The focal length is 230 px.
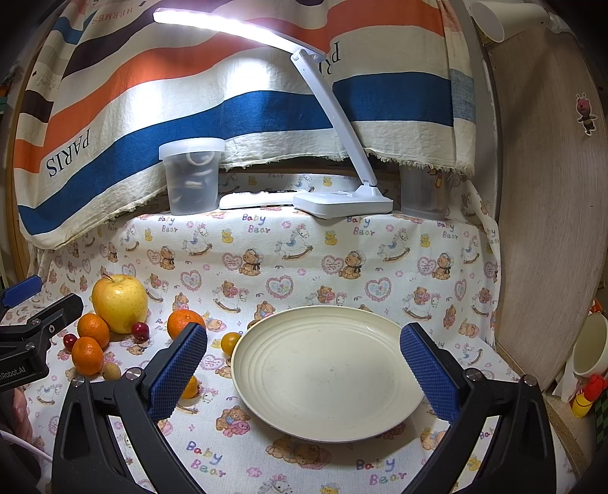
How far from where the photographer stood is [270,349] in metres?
0.249

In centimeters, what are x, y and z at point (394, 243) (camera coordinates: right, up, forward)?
(12.0, 1.8, 29.2)

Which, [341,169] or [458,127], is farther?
[341,169]

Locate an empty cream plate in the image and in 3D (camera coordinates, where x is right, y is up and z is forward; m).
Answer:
[327, 374], at (0.024, -0.121, 0.216)

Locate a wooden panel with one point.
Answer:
(551, 190)

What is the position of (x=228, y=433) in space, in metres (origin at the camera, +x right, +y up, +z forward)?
(-0.063, -0.148, 0.146)

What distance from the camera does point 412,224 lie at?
289 millimetres

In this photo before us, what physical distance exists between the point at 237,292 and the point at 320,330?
125 millimetres

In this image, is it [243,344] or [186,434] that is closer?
[186,434]

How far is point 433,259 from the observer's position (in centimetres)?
28.8

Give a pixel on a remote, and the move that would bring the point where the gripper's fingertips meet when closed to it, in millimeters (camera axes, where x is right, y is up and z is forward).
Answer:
[255, 200], offset (-73, 120, 202)

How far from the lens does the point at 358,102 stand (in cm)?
24.5

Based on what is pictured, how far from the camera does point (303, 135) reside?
350mm

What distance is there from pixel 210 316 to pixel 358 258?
22.1 cm

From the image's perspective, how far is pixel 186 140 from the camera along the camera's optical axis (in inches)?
10.09

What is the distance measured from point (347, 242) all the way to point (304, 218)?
0.061 meters

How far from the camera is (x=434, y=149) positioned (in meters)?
0.218

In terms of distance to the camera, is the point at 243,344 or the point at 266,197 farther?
the point at 266,197

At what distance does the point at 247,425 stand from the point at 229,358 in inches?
3.78

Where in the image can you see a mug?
(591, 350)

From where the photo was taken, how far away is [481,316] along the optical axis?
0.283 metres
